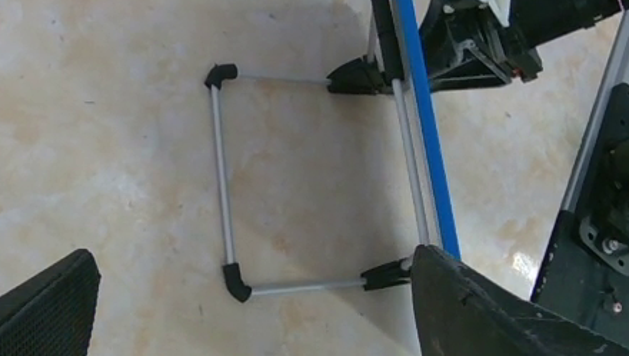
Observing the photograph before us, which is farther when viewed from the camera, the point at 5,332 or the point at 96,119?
the point at 96,119

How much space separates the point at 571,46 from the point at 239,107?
15.16 inches

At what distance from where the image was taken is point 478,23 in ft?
1.227

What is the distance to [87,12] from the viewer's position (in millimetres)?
385

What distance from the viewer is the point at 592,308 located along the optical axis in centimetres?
54.3

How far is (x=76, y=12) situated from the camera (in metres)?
0.381

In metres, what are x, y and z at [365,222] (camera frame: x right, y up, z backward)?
(0.035, -0.032, -0.453)

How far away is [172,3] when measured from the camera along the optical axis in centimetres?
41.9

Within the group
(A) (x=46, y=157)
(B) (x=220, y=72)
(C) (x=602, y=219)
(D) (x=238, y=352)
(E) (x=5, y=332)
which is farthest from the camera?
(C) (x=602, y=219)

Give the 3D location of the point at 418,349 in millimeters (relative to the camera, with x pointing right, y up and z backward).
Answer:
(73, -122, -448)

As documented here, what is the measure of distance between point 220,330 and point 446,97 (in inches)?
11.01

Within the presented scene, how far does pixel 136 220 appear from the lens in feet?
1.202

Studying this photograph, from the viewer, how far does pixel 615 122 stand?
0.629 meters

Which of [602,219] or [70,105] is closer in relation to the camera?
[70,105]

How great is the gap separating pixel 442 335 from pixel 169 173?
0.286 meters

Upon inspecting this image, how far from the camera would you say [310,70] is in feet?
1.527

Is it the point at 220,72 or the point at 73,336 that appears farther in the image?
the point at 220,72

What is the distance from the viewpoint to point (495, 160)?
21.30 inches

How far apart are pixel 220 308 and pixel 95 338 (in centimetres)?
7.9

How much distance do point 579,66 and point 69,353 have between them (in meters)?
0.622

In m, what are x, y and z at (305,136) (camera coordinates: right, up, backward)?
(-0.008, 0.030, -0.446)

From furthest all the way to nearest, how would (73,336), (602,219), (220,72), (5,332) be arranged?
(602,219), (220,72), (73,336), (5,332)

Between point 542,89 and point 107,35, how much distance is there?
40.5 centimetres
